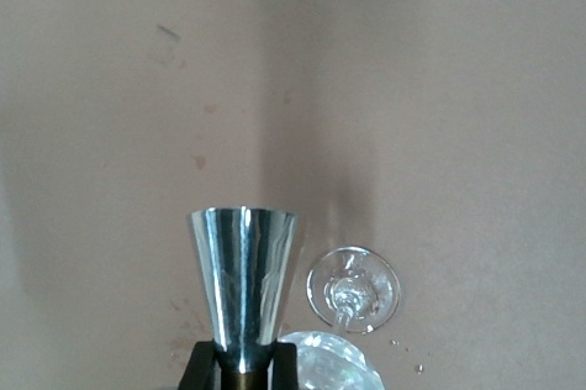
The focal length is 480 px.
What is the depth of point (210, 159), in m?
0.359
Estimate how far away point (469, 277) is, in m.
0.327
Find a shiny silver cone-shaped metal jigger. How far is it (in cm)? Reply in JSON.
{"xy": [243, 243], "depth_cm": 14.1}
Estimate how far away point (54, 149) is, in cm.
39.9
